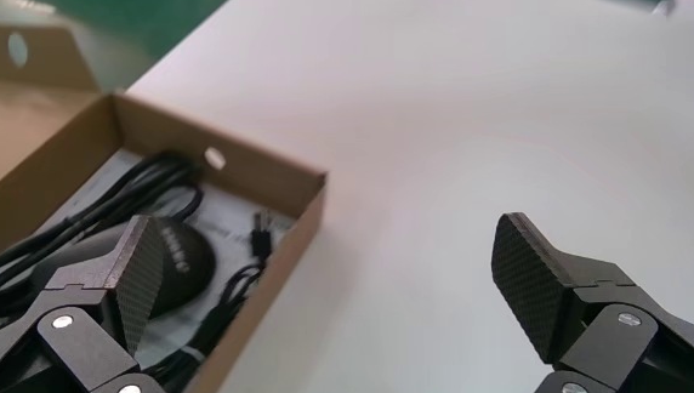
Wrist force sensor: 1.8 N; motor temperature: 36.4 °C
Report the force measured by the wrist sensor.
1.8 N

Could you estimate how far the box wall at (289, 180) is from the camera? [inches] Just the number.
13.9

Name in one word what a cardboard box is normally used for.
Packaging

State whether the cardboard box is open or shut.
Open

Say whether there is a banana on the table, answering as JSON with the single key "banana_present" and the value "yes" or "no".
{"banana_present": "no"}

